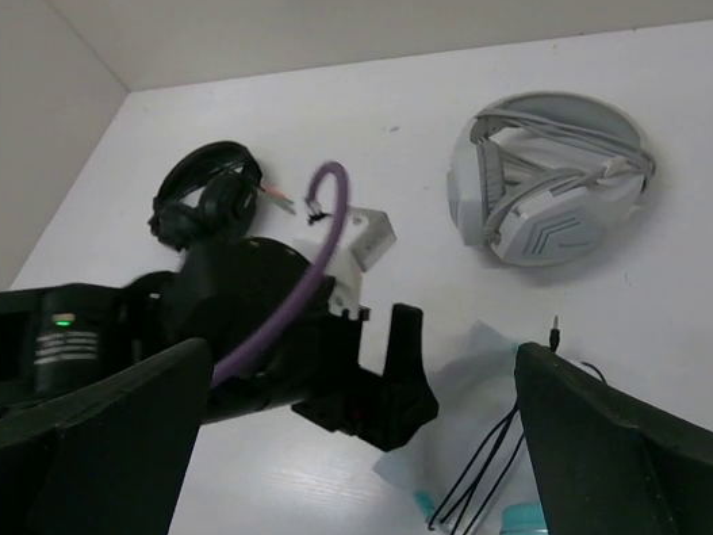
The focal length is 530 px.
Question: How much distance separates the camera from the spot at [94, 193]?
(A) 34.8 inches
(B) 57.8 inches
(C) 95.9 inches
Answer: (A)

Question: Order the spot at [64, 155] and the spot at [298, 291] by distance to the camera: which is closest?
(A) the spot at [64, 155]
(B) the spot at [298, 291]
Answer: (B)

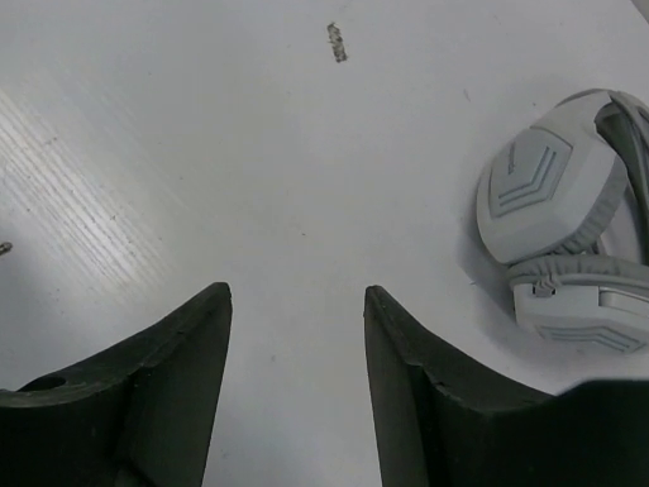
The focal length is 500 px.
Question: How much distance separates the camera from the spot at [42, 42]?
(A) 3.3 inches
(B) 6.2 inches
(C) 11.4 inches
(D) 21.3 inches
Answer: (C)

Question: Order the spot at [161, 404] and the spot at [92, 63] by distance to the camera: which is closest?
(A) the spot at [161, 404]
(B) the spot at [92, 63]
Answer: (A)

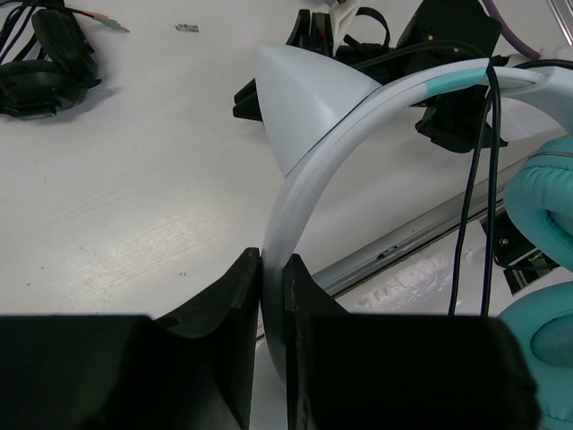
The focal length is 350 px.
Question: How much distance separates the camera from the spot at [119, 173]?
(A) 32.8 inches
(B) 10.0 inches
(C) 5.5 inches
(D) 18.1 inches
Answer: (D)

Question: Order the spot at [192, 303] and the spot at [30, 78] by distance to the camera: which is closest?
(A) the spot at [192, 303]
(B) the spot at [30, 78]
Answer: (A)

